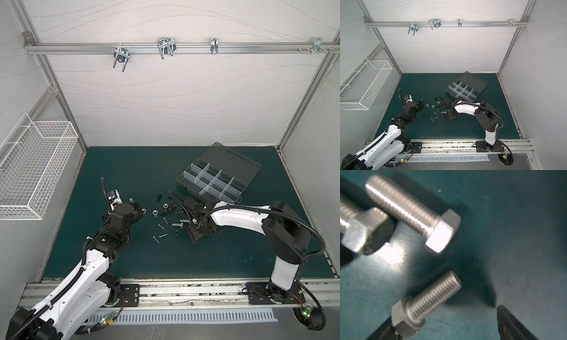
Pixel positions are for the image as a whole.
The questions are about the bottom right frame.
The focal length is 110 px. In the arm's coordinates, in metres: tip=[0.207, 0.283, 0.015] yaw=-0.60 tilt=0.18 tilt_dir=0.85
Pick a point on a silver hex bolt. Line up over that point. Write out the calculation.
Silver hex bolt: pixel (425, 307)
Going straight down, the gripper lands at: (449, 309)
Offset right in the image: about -0.016 m
Offset up in the image: about 0.018 m
Image right, in the arm's axes = (cos(yaw), sin(yaw)) = (cos(-0.60), sin(-0.60)) = (0.825, -0.565)
Image up, in the arm's axes = (-sin(yaw), cos(yaw)) = (0.565, 0.825)
Move = offset right * image right + offset up * image up = -0.016 * (0.825, -0.565) + 0.018 * (0.565, 0.825) = (-0.003, 0.024) m
Goal = tip + move = (0.207, 0.283) + (-0.003, 0.024) = (0.204, 0.307) m
Distance to move = sqrt((-0.003)^2 + 0.024^2) = 0.024 m
Lined up before moving (within 0.02 m)? 0.024 >= 0.02, so no
